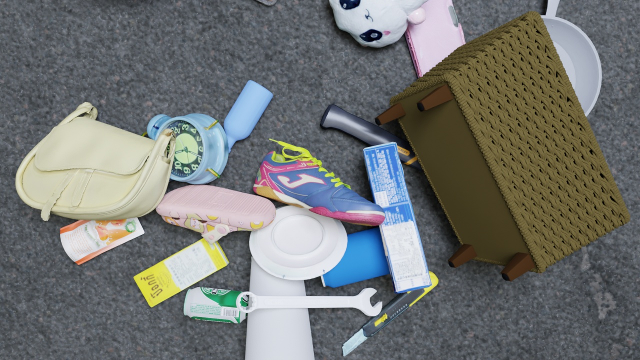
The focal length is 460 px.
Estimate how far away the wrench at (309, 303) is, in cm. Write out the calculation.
Edges: (235, 302), (381, 302)
Actual size across the line of sight ≈ 23.1 cm
Size in pixels = 381 - 235 = 146 px
Distance = focal length · actual size / size in pixels = 460 · 23.1 / 146 = 72.8 cm
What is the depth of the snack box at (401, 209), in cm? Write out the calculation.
Edges: (377, 145), (413, 290)
Actual size across the line of sight ≈ 23.1 cm
Size in pixels = √((413 - 377)² + (290 - 145)²) = 149 px
Distance = focal length · actual size / size in pixels = 460 · 23.1 / 149 = 71.3 cm
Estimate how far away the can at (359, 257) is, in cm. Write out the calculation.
Edges: (321, 277), (387, 261)
Actual size across the line of sight ≈ 11.2 cm
Size in pixels = √((387 - 321)² + (277 - 261)²) = 68 px
Distance = focal length · actual size / size in pixels = 460 · 11.2 / 68 = 75.8 cm
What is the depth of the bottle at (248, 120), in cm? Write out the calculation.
Edges: (266, 88), (228, 151)
Actual size across the line of sight ≈ 12.3 cm
Size in pixels = √((266 - 228)² + (151 - 88)²) = 74 px
Distance = focal length · actual size / size in pixels = 460 · 12.3 / 74 = 76.5 cm
